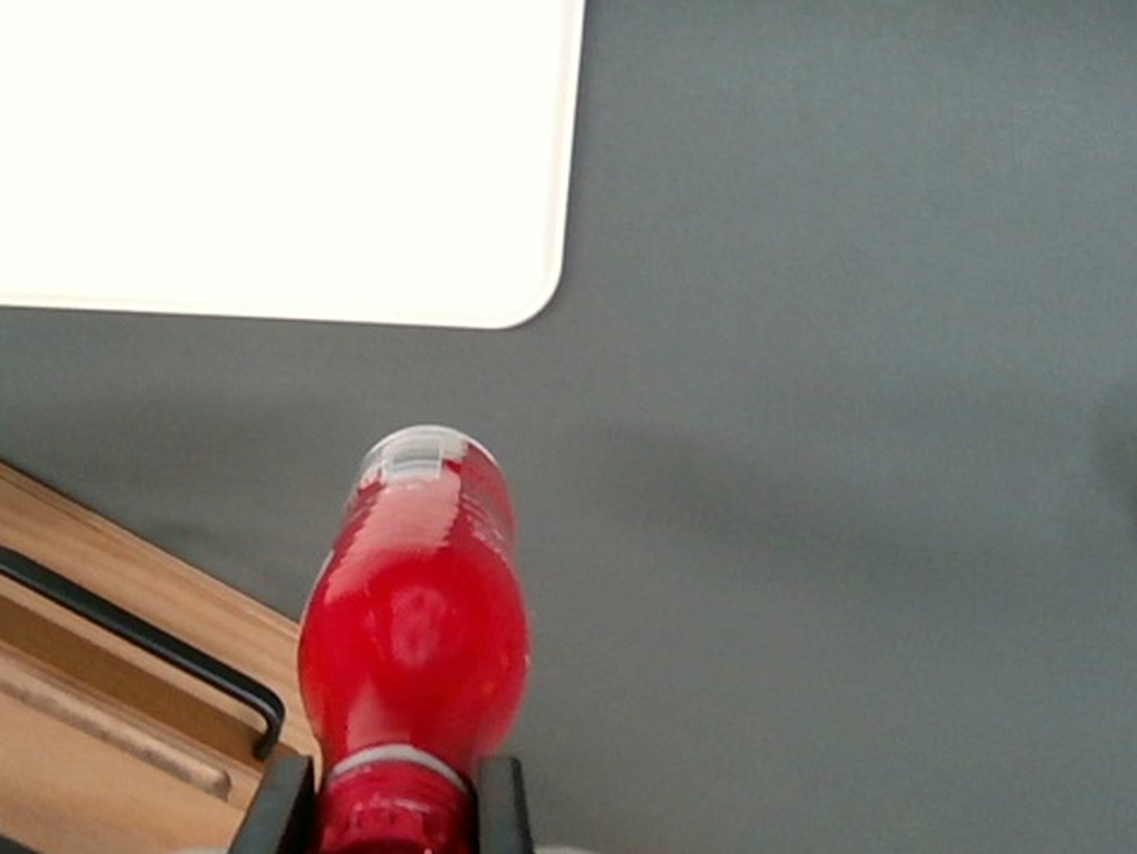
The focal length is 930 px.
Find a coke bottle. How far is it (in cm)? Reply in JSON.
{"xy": [411, 658], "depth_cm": 17.5}
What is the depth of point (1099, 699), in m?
0.587
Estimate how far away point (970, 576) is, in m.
0.553
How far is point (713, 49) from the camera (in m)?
0.443
